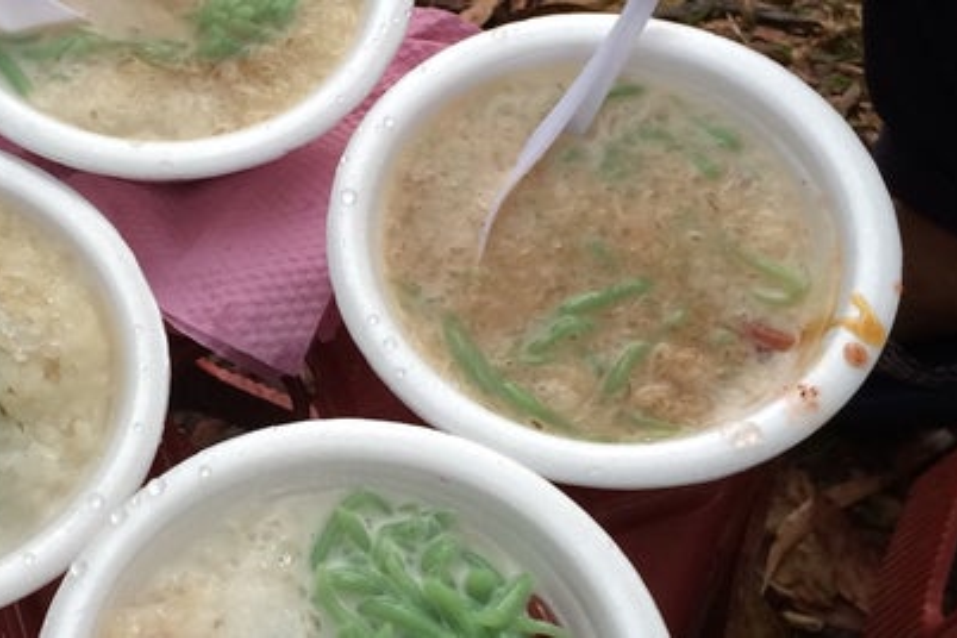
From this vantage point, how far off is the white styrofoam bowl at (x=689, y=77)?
666 mm
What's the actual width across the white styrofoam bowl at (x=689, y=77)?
155 mm
